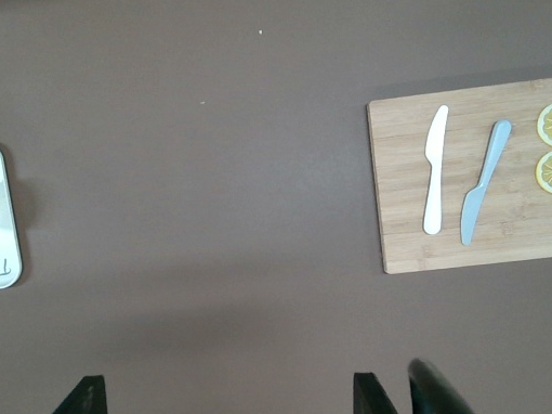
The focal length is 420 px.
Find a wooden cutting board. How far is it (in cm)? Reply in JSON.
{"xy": [525, 222], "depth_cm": 56.3}
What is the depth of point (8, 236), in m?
0.618
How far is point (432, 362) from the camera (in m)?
0.590
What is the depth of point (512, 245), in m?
0.566
